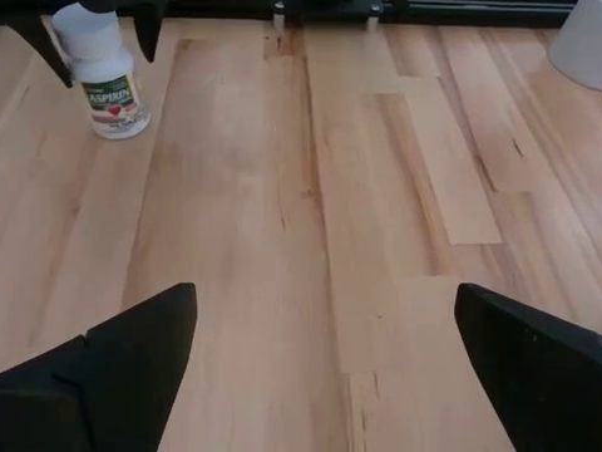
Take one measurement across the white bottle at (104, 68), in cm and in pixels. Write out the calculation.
Physical size ≈ 4.4 cm
Opposite edges: (76, 80), (132, 58)
Size in the image = sqrt((132 - 76)^2 + (80 - 58)^2) = 60 px
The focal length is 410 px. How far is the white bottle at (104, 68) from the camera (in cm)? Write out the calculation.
Distance from the camera = focal length * physical size / size in the image = 410 * 4.4 / 60 = 30.1 cm
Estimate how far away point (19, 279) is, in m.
0.27
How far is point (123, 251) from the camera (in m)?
0.28
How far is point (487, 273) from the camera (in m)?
0.29
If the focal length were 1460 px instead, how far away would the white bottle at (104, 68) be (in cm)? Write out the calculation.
Distance from the camera = focal length * physical size / size in the image = 1460 * 4.4 / 60 = 107.1 cm
